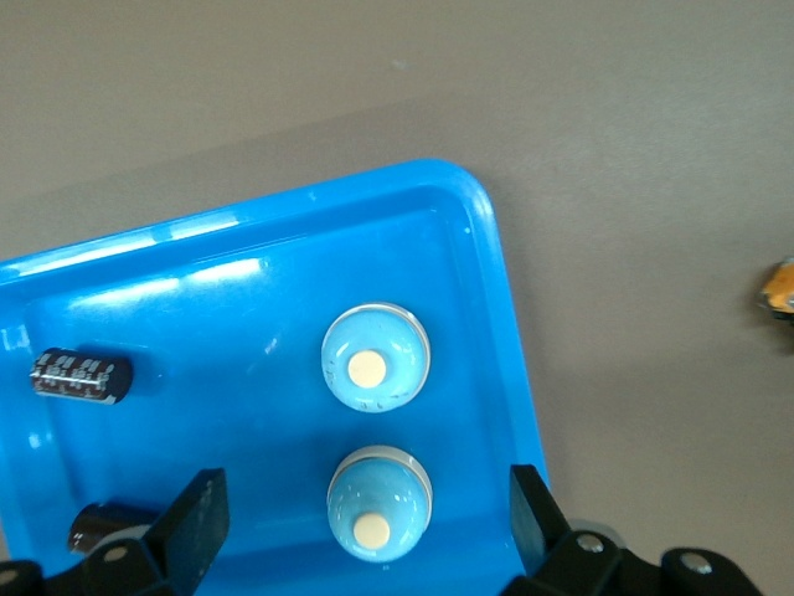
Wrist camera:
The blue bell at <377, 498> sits 113 millimeters from the gripper's fingertips.
